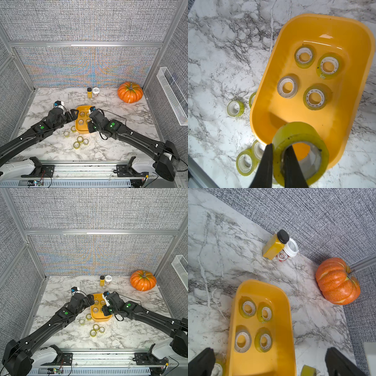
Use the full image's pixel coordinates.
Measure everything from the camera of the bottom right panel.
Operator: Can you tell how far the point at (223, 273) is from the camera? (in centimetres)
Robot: Approx. 30.0 centimetres
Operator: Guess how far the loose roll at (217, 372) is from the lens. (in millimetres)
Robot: Approx. 217 millimetres
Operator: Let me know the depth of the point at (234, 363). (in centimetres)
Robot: Approx. 24.2 centimetres
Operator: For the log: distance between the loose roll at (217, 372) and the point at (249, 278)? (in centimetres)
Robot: Approx. 22.9 centimetres
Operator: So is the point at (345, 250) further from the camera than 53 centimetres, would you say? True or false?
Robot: True
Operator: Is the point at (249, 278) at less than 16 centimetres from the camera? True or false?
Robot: False
